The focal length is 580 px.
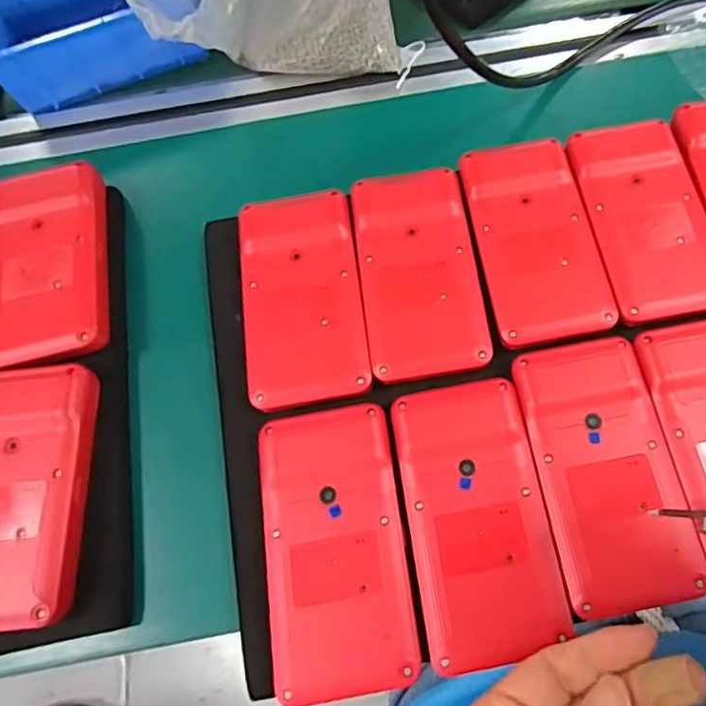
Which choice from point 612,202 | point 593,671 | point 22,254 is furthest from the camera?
point 22,254

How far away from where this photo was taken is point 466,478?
26.8 centimetres

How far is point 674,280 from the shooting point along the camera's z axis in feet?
0.923

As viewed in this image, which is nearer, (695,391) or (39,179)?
(695,391)

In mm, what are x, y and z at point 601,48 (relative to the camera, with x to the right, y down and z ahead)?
(172, -211, 367)

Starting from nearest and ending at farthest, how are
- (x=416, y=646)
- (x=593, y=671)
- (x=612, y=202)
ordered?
(x=593, y=671) < (x=416, y=646) < (x=612, y=202)

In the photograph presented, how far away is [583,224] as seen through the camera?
0.298 meters

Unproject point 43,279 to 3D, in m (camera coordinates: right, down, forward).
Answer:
(-0.166, -0.042, 0.339)

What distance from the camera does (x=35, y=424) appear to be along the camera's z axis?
31.1 cm

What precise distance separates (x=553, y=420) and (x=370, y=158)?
212 mm

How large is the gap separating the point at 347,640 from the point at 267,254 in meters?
0.193

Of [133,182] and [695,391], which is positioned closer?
[695,391]

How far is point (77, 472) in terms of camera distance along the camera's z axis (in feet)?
1.012

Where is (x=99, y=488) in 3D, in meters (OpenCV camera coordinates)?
(-0.124, 0.067, 0.316)

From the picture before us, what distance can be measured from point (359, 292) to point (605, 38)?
257 mm

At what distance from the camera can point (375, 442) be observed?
281 millimetres

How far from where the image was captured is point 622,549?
24.7 cm

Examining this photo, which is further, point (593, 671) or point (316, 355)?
point (316, 355)

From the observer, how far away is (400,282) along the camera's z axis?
305 millimetres

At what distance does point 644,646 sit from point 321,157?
0.321m

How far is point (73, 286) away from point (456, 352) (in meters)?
0.211

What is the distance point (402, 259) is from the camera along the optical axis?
1.012 ft

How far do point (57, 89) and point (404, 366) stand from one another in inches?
12.26
